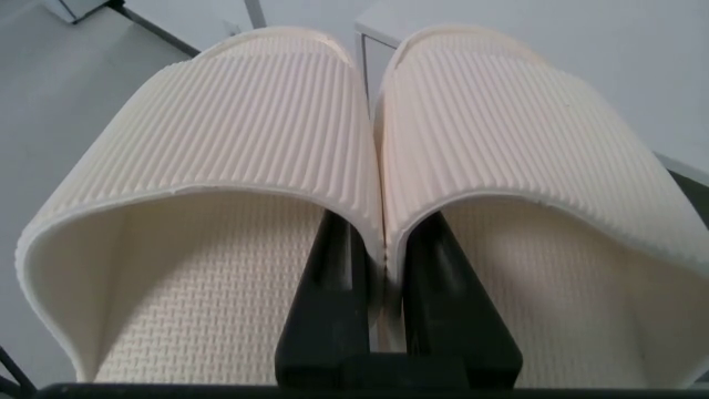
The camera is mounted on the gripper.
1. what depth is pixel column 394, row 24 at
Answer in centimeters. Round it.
41 cm
